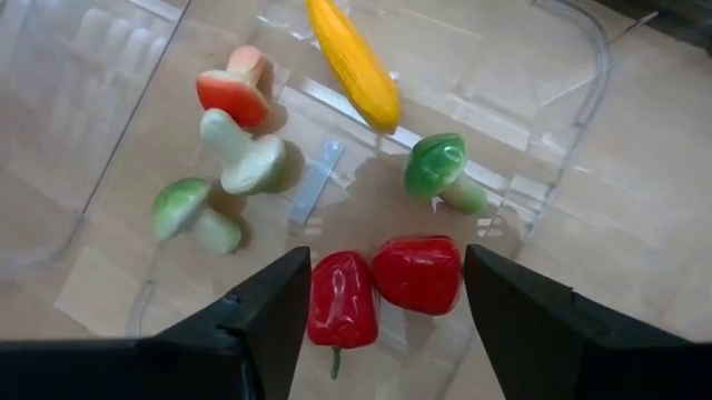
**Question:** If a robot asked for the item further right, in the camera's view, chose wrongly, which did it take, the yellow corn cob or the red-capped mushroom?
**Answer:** The red-capped mushroom.

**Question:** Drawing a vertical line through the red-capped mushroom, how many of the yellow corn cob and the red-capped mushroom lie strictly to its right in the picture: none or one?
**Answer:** One.

